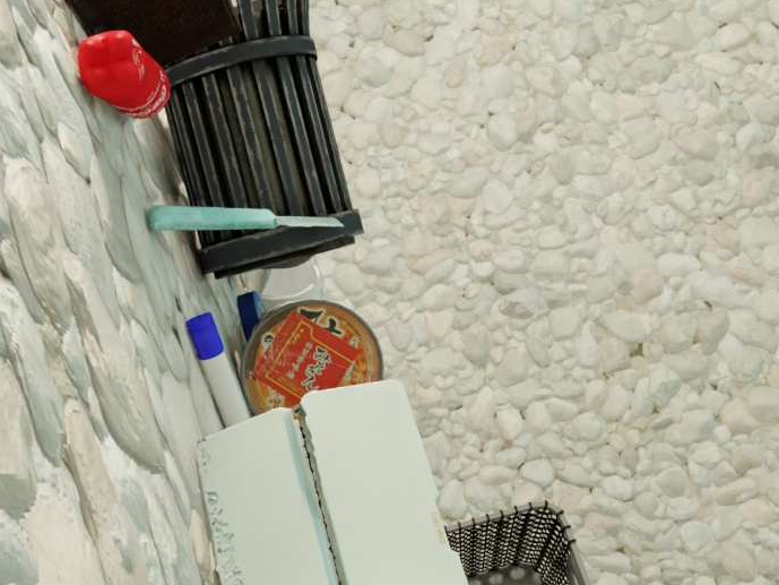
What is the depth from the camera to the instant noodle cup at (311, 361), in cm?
94.2
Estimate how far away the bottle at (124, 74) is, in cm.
68.9
